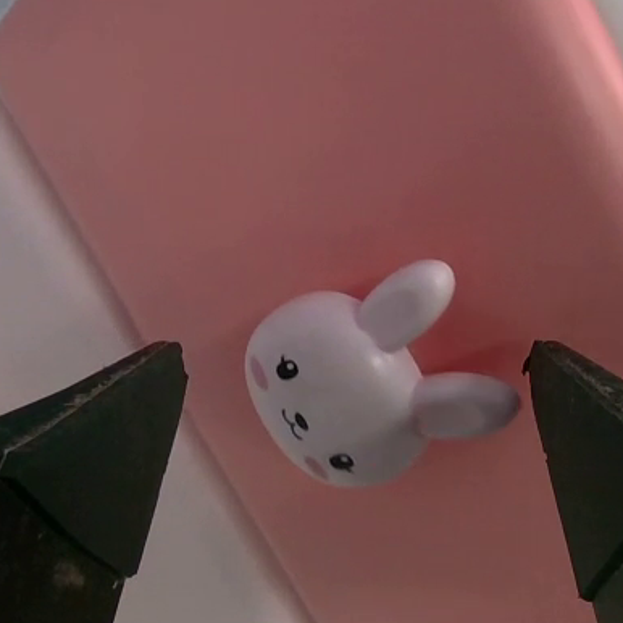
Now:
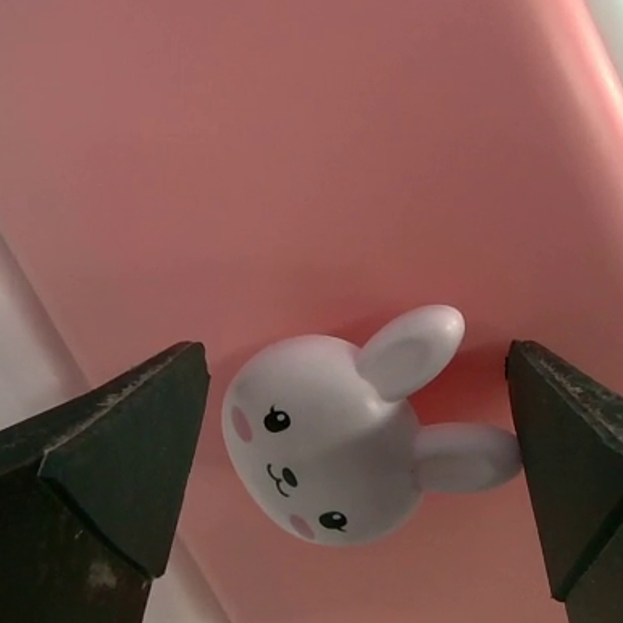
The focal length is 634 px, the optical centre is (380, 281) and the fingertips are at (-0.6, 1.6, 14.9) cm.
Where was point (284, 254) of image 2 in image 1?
[298, 223]
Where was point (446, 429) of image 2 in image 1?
[446, 378]
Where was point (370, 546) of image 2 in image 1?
[380, 486]
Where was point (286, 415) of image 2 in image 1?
[294, 364]
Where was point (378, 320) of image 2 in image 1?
[381, 276]
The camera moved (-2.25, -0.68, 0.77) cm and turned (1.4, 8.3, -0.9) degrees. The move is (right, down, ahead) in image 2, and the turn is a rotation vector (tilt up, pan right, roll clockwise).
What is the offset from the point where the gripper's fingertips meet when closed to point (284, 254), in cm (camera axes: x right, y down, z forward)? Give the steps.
Same point in image 1: (298, 223)
Lens distortion: small
With the camera's turn undone = (298, 223) rotated by (-1.4, -8.3, 0.9) degrees = (203, 235)
Parallax in x = 203 - 284 = -81 px
Pixels from centre = 203 - 380 = -177 px
Depth = (focal length · move right - pixels from centre · move ahead) / parallax = (634 · (-2.25) - (-177) · 0.77) / (-81) = (-1426.5 - (-136.29)) / (-81) = -1290.21 / (-81) = 15.9 cm
Right of the camera = (x - centre x) · depth / focal length = (284 - 380) · 15.9 / 634 = -2.4 cm
Down from the camera = (y - centre y) · depth / focal length = (254 - 281) · 15.9 / 634 = -0.7 cm
From the fingertips = (right, down, depth) - fingertips = (-2.4, -0.7, 15.9) - (-0.6, 1.6, 14.9) = (-1.8, -2.3, 1.0) cm
Between the fingers? no
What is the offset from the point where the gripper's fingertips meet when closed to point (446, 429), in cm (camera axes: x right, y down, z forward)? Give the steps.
Same point in image 1: (446, 378)
Lens distortion: small
With the camera's turn undone = (446, 378) rotated by (-1.4, -8.3, 0.9) degrees = (352, 394)
Parallax in x = 352 - 446 = -94 px
Pixels from centre = 352 - 380 = -28 px
Depth = (focal length · move right - pixels from centre · move ahead) / parallax = (634 · (-2.25) - (-28) · 0.77) / (-94) = (-1426.5 - (-21.56)) / (-94) = -1404.94 / (-94) = 14.9 cm
Right of the camera = (x - centre x) · depth / focal length = (446 - 380) · 14.9 / 634 = 1.6 cm
Down from the camera = (y - centre y) · depth / focal length = (429 - 281) · 14.9 / 634 = 3.5 cm
From the fingertips = (right, down, depth) - fingertips = (1.6, 3.5, 14.9) - (-0.6, 1.6, 14.9) = (2.2, 1.9, 0.0) cm
Between the fingers? maybe
